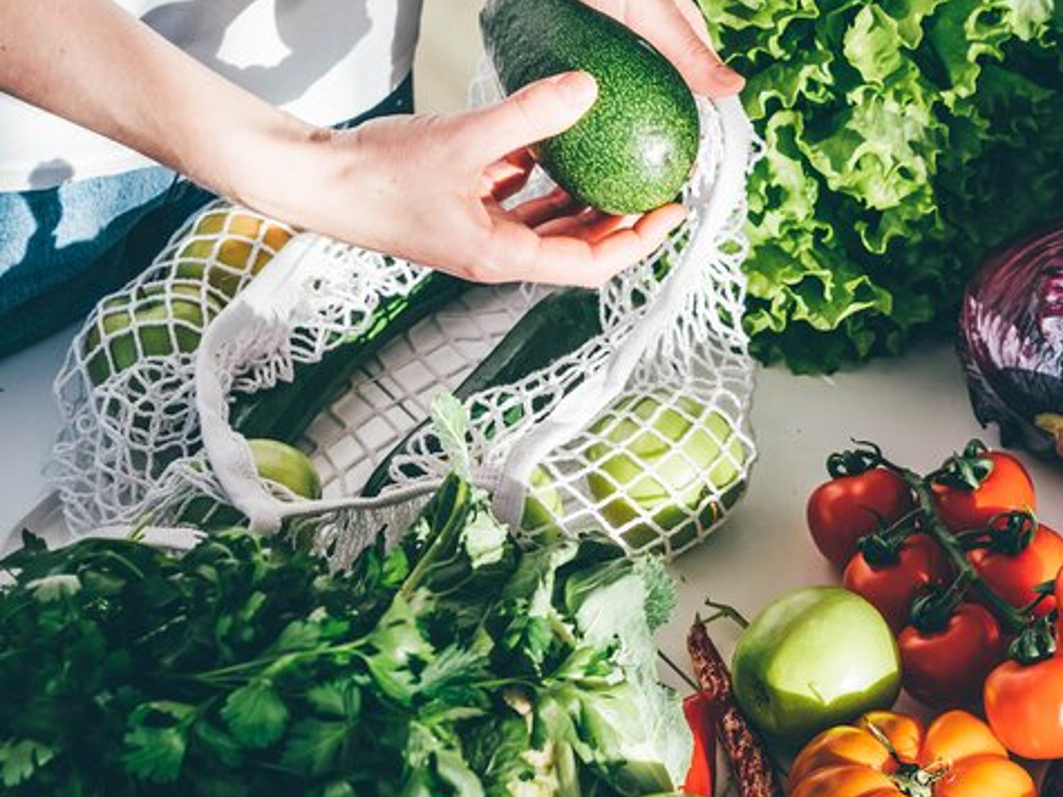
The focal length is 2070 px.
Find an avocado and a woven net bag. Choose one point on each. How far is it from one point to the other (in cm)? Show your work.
Avocado: at (623, 110), depth ≈ 87.7 cm
Woven net bag: at (524, 433), depth ≈ 88.2 cm
Difference in the image plane ≈ 14.3 cm
Depth difference = 88.2 - 87.7 = 0.5 cm
Straight-line distance = √(difference in the image plane² + depth difference²) = √(14.3² + 0.5²) = 14.3 cm
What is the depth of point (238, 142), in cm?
81.7
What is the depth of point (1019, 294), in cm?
99.1
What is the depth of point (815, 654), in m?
0.874
